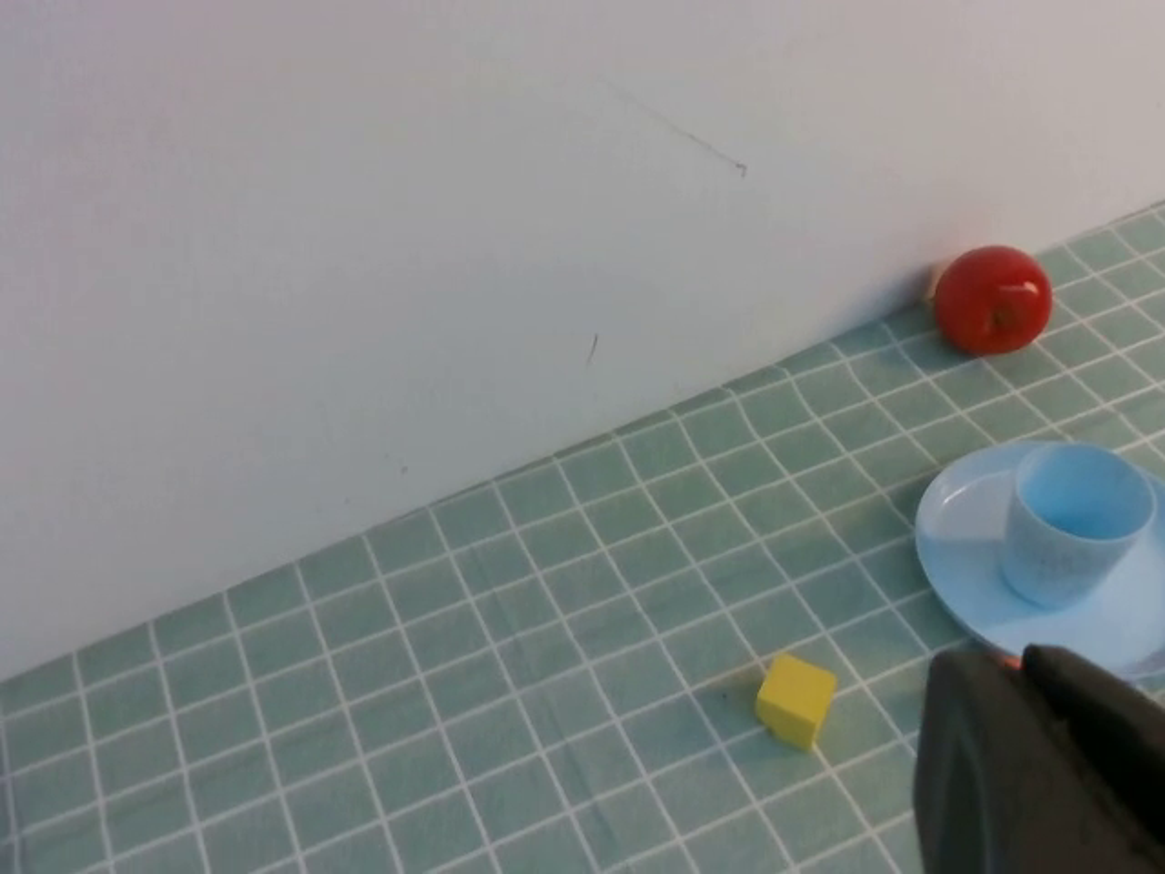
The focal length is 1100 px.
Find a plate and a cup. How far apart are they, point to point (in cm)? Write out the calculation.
Plate: pixel (1114, 627), depth ≈ 69.2 cm
Cup: pixel (1082, 505), depth ≈ 71.6 cm
Offset in the image plane ≈ 7.5 cm
Depth offset = 71.6 - 69.2 = 2.4 cm
Straight-line distance = √(offset in the image plane² + depth offset²) = √(7.5² + 2.4²) = 7.9 cm
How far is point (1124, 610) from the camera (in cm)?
69.9
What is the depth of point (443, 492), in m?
0.788
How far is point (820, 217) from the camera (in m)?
0.766
